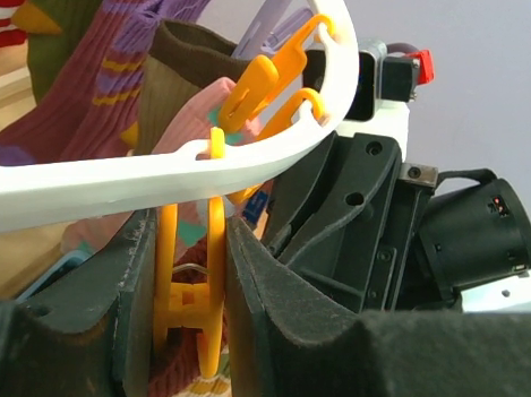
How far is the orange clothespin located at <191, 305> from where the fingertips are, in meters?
About 0.029 meters.
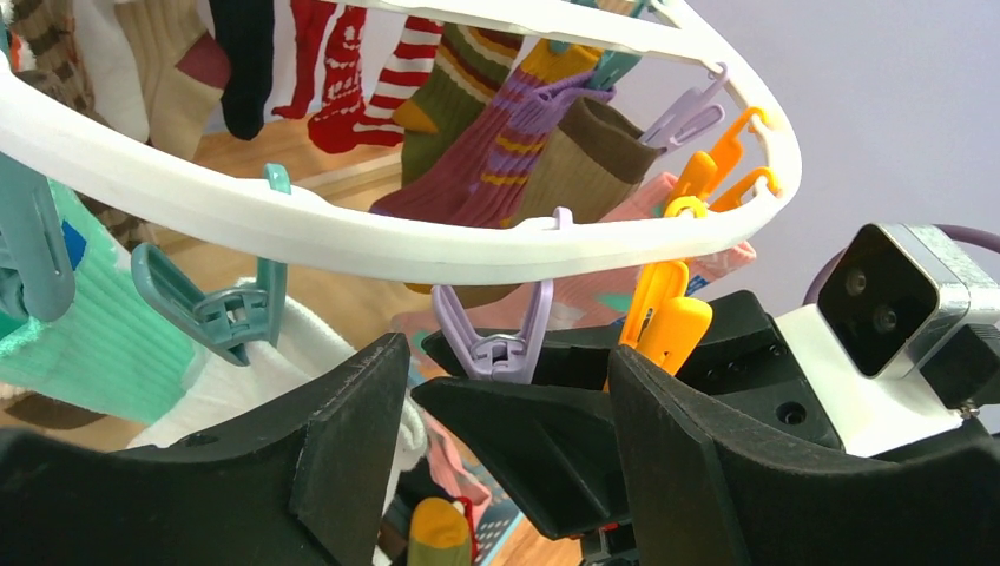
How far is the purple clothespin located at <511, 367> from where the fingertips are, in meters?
About 0.022 meters.
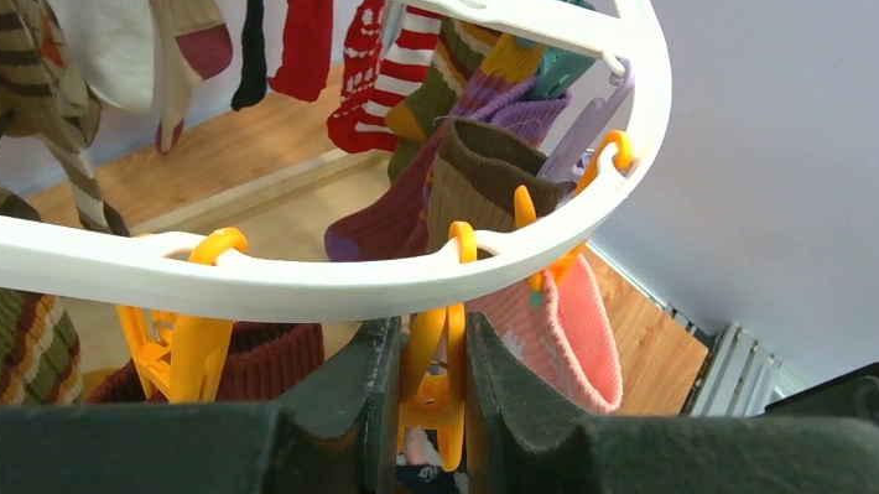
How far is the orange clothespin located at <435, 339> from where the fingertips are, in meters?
About 0.019 meters.
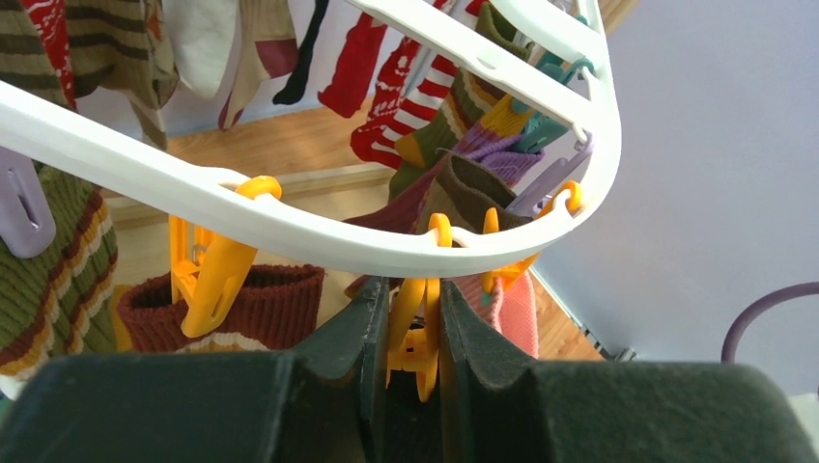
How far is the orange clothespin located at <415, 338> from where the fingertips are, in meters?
About 0.019 meters.
